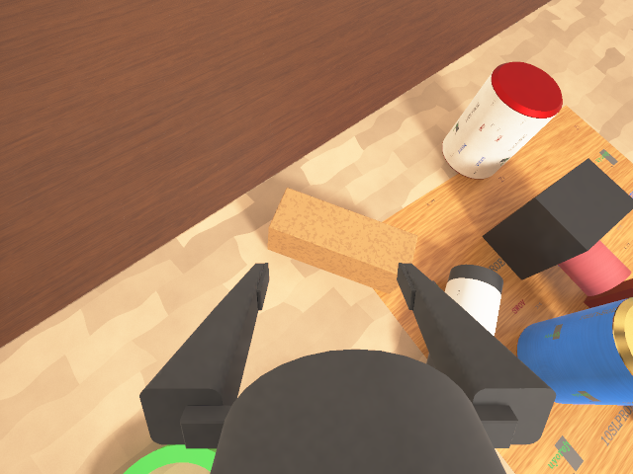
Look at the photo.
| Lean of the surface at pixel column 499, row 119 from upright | 0° |
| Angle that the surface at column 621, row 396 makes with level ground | 90° |
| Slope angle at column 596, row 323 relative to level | 90° |
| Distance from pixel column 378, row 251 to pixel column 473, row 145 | 179 mm |
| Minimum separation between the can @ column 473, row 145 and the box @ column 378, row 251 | 140 mm |
